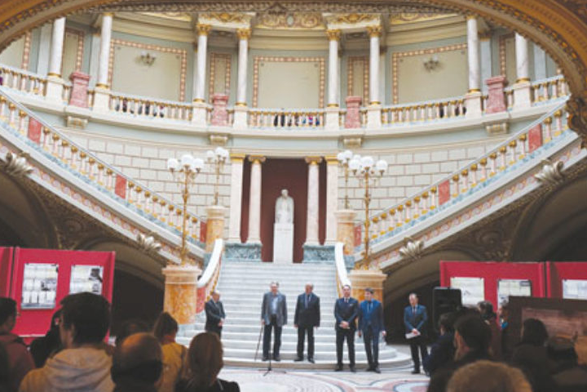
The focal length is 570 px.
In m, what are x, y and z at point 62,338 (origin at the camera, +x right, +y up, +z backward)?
(-0.90, -0.56, -2.20)

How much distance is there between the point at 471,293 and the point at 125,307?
31.5 ft

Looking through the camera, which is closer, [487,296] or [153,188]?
[487,296]

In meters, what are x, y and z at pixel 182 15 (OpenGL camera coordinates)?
(-3.56, 5.74, -17.99)

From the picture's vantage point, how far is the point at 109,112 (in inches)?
610

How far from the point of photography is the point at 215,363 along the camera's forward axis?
2503mm

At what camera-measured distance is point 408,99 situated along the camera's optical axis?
17642 mm

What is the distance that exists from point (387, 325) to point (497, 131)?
5.66m

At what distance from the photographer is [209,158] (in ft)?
41.8

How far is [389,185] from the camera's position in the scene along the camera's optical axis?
52.9 feet

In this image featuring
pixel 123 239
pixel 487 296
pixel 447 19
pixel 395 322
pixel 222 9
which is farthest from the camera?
pixel 447 19

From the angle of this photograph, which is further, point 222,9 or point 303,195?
point 303,195

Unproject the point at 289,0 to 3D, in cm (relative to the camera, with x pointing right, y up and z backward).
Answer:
(-5, 231, -669)

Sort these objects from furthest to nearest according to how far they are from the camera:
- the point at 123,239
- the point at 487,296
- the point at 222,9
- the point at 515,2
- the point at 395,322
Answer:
the point at 395,322, the point at 123,239, the point at 487,296, the point at 222,9, the point at 515,2

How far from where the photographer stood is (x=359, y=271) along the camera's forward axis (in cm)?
1012

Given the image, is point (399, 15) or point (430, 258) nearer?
point (430, 258)

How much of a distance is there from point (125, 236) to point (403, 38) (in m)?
10.9

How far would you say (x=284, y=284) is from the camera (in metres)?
12.0

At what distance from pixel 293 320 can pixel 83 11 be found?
21.3 ft

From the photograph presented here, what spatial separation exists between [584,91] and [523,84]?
8.82 meters

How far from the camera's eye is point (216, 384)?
8.27 feet

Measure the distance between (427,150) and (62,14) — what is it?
11.3 metres

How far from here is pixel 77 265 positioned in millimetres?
8655
